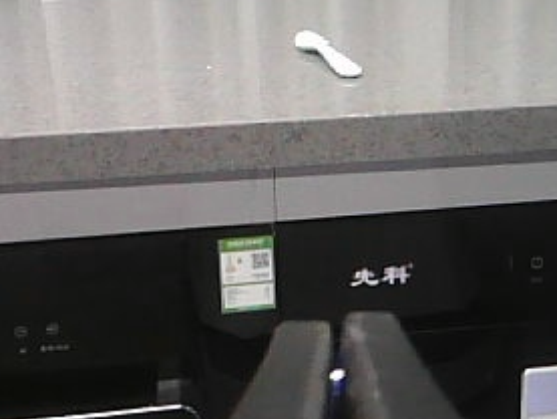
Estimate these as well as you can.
As for the point at column 103, row 3 and the point at column 141, row 176, the farther away is the point at column 103, row 3.
The z-distance from the camera to the point at column 523, row 297 is 0.86 metres.
The picture puts the point at column 250, row 359 at a depth of 0.85 metres.
The picture puts the point at column 433, row 281 at a depth of 0.84 metres.
By my estimate, the point at column 417, row 307 is 0.85 metres from the camera.
